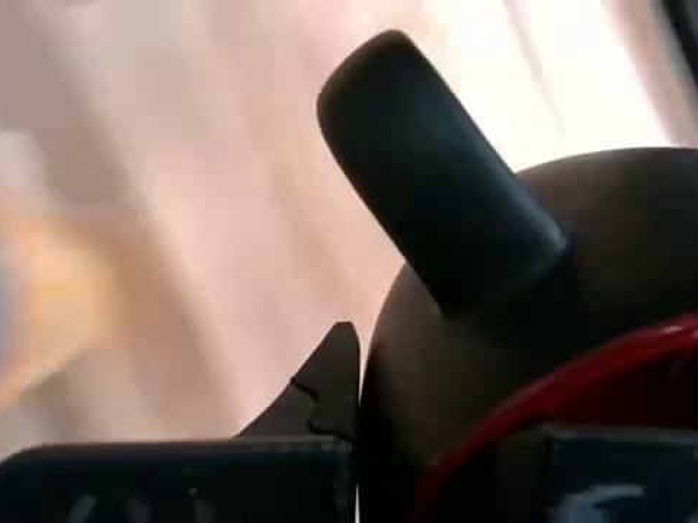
Input: Camera-to-spot at x=45, y=109 range?
Output: 22.8 cm
Input: What depth does the camera see the spot at x=269, y=295 at?
Output: 24.6 cm
Input: How far is the spot at x=157, y=435 from me, looking through this camera?
Output: 23.3 cm
Input: In three-dimensional space, how far apart are the spot at x=423, y=384 and the spot at x=45, y=109?
Output: 24.5 cm
Input: What's the z-distance of the spot at x=423, y=384 from the camera?
Output: 7.0 cm
